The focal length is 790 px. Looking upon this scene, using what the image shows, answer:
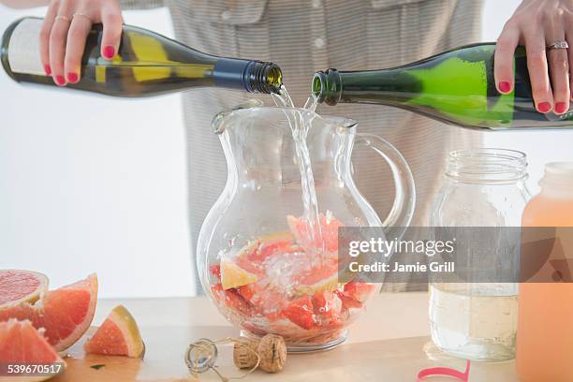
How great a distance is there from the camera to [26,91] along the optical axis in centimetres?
239

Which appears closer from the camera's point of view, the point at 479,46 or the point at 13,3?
the point at 479,46

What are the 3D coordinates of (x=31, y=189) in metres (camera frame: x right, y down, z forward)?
(-0.80, 0.00, 2.47)

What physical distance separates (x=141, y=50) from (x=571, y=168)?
0.62 meters

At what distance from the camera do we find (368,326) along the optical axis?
1068mm

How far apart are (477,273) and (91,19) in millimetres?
635

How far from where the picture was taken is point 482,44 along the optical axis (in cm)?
107

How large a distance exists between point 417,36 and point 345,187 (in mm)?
533

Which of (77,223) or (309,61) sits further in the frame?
(77,223)

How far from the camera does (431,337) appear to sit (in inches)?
40.4

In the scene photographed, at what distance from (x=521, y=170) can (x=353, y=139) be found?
21 centimetres

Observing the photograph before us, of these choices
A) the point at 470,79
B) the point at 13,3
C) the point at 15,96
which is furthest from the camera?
the point at 15,96

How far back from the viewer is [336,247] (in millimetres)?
946

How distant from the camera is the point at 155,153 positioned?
2.40 meters

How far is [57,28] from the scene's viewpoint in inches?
43.9

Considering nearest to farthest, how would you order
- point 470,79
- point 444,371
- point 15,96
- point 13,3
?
point 444,371 < point 470,79 < point 13,3 < point 15,96

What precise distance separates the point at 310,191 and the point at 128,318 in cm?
28

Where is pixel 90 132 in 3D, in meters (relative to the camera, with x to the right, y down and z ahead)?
(-0.60, -0.18, 2.42)

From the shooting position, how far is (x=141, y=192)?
243 cm

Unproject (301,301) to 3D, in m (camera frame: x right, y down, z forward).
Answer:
(0.02, 0.13, 0.93)

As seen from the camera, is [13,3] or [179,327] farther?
[13,3]

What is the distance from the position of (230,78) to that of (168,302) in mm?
353

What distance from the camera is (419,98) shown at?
1137 millimetres
